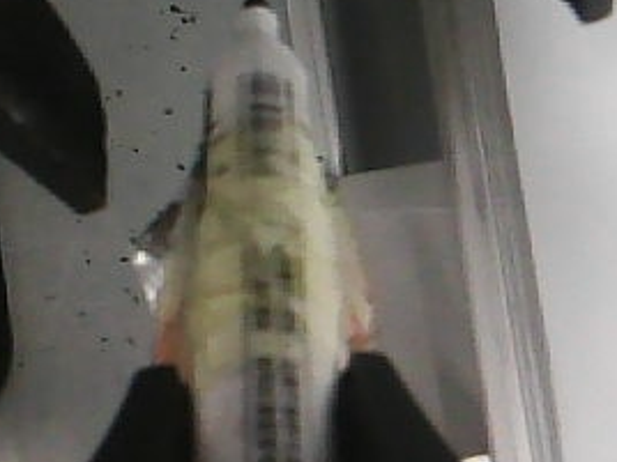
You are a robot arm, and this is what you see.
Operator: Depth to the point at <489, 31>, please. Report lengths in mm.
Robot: About 280 mm from the camera.
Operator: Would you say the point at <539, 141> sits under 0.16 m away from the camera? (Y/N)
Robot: N.
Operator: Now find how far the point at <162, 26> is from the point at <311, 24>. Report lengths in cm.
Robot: It comes to 47.3 cm.
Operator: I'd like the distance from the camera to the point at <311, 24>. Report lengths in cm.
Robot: Approximately 67.3 cm.
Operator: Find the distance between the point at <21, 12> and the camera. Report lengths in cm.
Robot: The point at <21, 12> sits about 13.2 cm away.
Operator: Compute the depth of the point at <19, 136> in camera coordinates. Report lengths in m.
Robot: 0.128 m from the camera.
